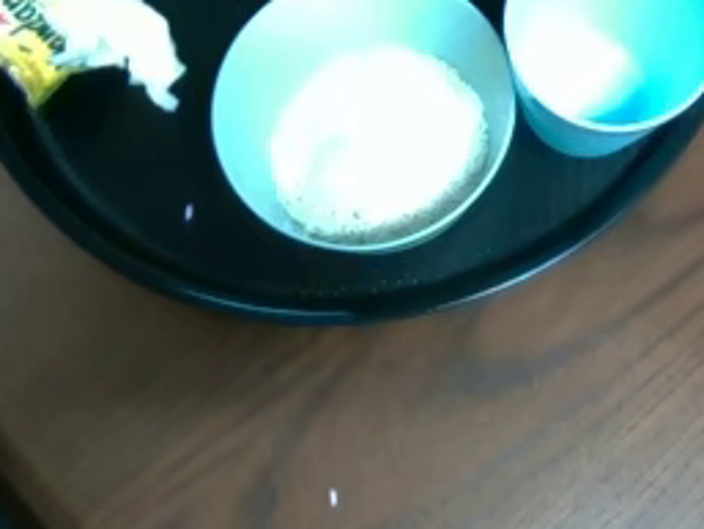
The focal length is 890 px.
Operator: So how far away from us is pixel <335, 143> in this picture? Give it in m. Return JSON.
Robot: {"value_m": 0.385}
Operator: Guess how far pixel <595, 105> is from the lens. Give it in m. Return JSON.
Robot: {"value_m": 0.378}
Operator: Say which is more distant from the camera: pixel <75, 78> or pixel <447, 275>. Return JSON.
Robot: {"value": "pixel <75, 78>"}
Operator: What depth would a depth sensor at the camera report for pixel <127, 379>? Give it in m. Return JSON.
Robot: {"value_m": 0.389}
